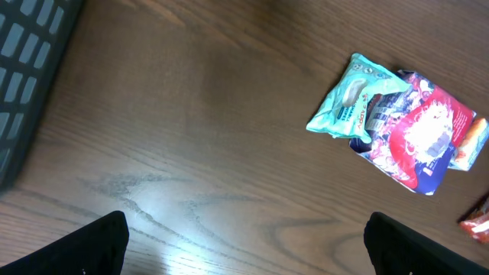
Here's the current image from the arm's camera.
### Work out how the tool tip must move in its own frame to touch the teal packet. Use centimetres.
right 15.2, up 0.2, forward 23.7

